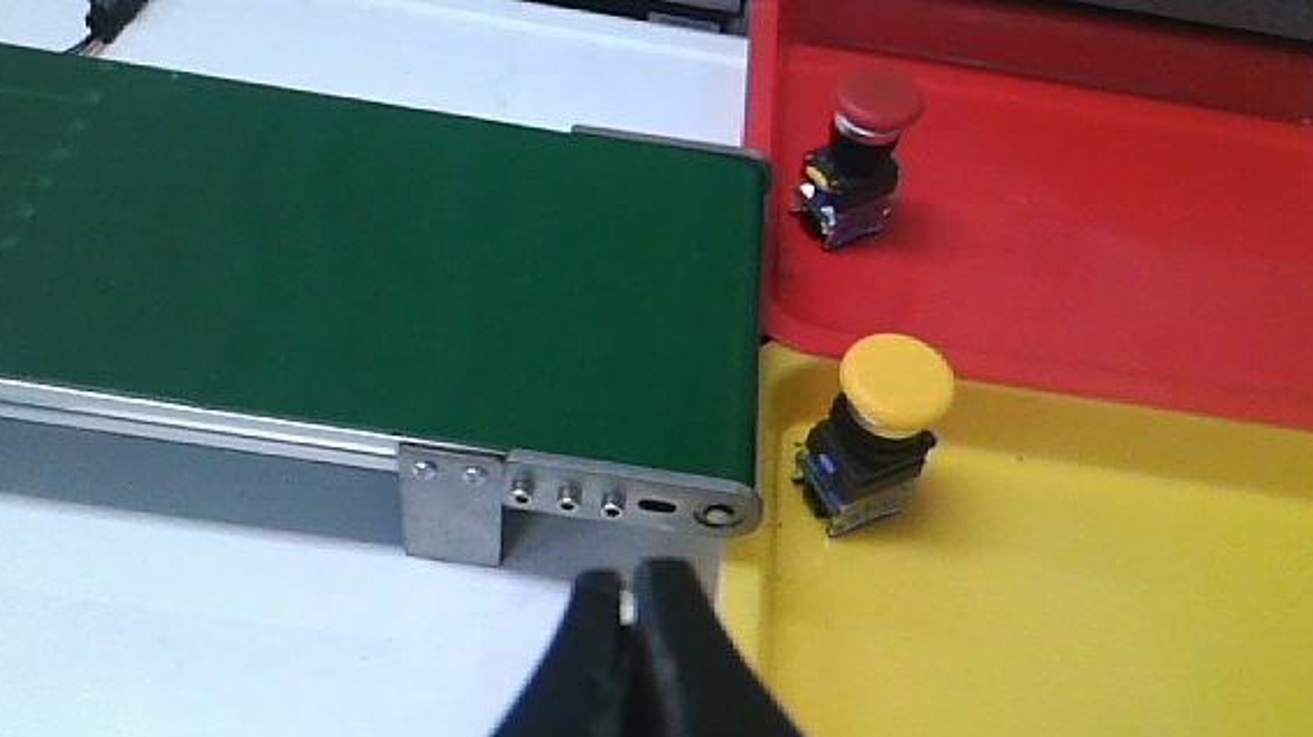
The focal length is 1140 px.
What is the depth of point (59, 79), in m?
0.426
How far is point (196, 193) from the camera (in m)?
0.400
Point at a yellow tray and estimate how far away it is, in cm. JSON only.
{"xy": [1089, 670], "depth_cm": 39.7}
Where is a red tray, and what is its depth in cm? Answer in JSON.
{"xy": [1135, 214], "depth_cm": 54.7}
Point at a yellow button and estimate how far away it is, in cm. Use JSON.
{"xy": [894, 376], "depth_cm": 37.4}
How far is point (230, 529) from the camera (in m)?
0.400
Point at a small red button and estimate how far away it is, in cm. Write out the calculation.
Position in the image: (878, 98)
Edge pixels: (836, 98), (922, 98)
Size in pixels = 922 - 836 = 86 px
Real size ≈ 3.5 cm
Distance from the camera = focal length · real size / size in pixels = 1140 · 3.5 / 86 = 46.4 cm
